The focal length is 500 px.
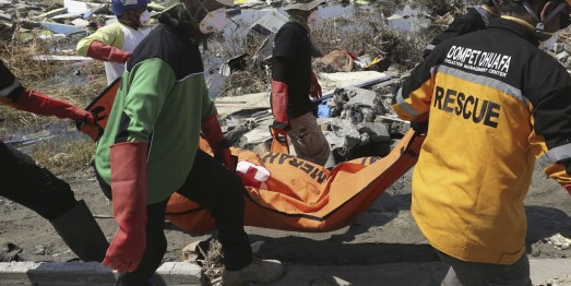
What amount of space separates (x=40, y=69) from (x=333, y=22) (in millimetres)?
6363

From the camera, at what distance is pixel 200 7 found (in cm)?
224

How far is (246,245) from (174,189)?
0.56 meters

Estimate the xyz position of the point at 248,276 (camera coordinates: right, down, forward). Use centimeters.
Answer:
(-20, 71, 267)

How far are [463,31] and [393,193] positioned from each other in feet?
5.03

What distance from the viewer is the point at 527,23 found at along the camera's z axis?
1.82 meters

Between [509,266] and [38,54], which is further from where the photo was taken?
[38,54]

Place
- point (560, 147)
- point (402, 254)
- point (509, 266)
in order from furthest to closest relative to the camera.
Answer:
point (402, 254)
point (509, 266)
point (560, 147)

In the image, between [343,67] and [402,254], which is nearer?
[402,254]

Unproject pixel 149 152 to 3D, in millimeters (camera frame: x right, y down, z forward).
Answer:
(-601, 40, 2210)

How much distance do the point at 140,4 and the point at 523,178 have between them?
3.62m

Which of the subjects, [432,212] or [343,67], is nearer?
[432,212]

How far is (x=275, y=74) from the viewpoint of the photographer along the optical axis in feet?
12.9

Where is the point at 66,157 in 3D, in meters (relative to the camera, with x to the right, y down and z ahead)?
(-2.37, 0.16, 5.43)

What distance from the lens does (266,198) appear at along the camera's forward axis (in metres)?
3.41

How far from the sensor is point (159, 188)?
227cm

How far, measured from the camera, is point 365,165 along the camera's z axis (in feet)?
11.9

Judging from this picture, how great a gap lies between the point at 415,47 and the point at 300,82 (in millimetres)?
5692

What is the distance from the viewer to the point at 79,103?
7.69 m

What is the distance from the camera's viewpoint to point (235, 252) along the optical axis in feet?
8.71

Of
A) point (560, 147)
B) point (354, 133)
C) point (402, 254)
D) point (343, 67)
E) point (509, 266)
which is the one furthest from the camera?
point (343, 67)

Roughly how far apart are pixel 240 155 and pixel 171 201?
90 centimetres

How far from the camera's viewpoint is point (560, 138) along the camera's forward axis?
1.59 m
